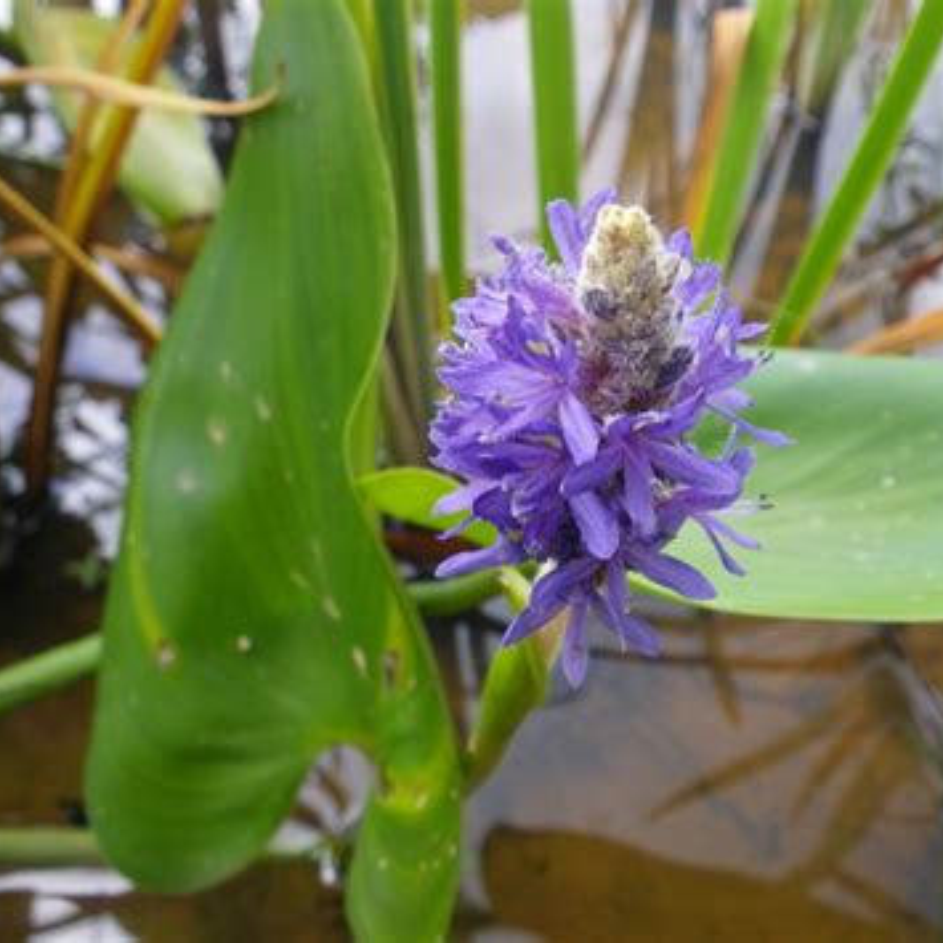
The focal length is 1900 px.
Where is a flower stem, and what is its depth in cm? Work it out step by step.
Position in the image: (511, 689)
Endpoints: (468, 792), (529, 588)
Apparent size = √((529 − 468)² + (792 − 588)²) = 213 px
True size ≈ 3.1 cm
Depth = focal length × true size / apparent size = 1900 × 3.1 / 213 = 27.7 cm
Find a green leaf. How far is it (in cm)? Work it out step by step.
Position in the image: (418, 500)
Endpoints: (365, 476), (495, 535)
Apparent size = √((495 − 365)² + (535 − 476)²) = 143 px
True size ≈ 2.0 cm
Depth = focal length × true size / apparent size = 1900 × 2.0 / 143 = 26.6 cm
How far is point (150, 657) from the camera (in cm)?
29.7
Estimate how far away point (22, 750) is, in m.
0.377
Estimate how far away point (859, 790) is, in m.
0.380
